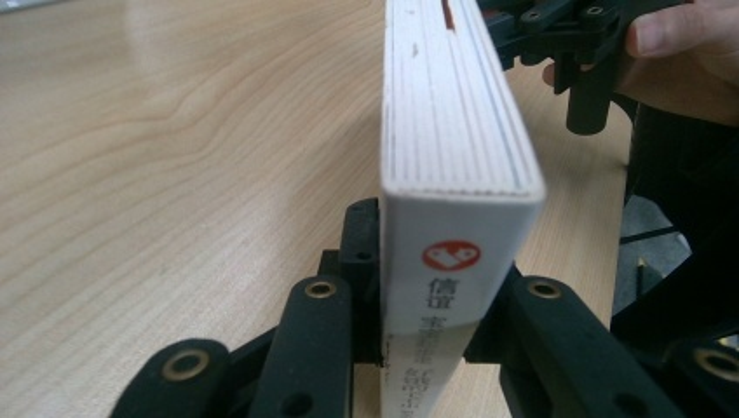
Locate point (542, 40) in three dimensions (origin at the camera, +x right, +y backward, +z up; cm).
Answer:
(7.3, -15.9, 7.1)

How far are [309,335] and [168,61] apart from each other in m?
0.20

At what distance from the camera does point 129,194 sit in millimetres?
158

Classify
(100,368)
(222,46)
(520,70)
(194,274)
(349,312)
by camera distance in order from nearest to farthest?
(349,312) < (100,368) < (194,274) < (222,46) < (520,70)

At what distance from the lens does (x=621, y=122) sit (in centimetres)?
37.9

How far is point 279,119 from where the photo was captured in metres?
0.21

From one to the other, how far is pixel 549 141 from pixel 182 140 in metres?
0.27

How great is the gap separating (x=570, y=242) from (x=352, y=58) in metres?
0.20

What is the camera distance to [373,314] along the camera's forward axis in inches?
3.24

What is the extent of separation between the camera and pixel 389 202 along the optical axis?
49 millimetres

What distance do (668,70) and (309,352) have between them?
269 mm

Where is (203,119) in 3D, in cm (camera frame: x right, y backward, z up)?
(-8.6, -19.3, 4.6)

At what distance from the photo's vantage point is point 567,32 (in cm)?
15.5

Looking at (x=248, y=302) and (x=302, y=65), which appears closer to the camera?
(x=248, y=302)

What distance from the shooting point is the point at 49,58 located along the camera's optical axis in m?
0.18

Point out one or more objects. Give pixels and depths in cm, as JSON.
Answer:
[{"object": "book", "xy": [454, 131], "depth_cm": 5.3}]

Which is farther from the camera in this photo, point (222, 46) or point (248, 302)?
point (222, 46)

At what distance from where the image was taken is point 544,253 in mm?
231
